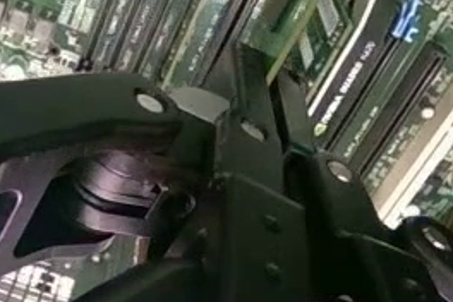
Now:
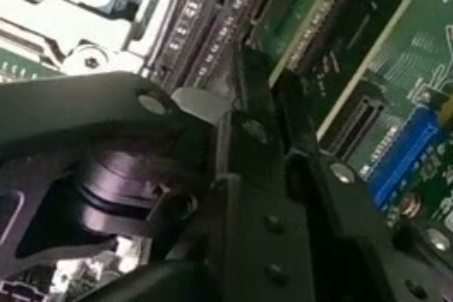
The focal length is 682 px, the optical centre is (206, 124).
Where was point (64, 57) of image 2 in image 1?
out of view
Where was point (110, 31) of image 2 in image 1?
out of view
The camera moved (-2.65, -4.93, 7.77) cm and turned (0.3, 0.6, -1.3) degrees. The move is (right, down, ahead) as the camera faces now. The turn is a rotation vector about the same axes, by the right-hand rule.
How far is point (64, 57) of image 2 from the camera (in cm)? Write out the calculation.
In image 1: out of view, so can't triangulate
Depth ≈ 18.3 cm
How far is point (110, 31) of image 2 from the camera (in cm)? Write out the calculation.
In image 1: out of view, so can't triangulate
Depth ≈ 17.7 cm
